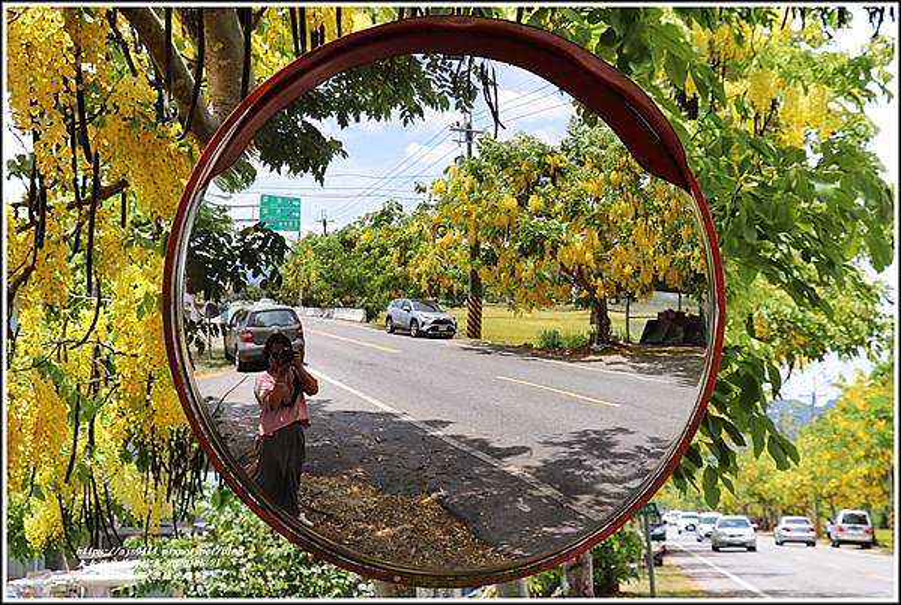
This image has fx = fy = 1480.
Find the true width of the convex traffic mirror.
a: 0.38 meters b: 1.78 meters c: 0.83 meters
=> c
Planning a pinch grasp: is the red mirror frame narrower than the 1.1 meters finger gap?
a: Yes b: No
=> a
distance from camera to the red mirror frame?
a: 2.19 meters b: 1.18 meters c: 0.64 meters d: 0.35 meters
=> a
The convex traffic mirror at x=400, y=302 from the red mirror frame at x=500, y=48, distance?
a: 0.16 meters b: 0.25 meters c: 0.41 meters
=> c
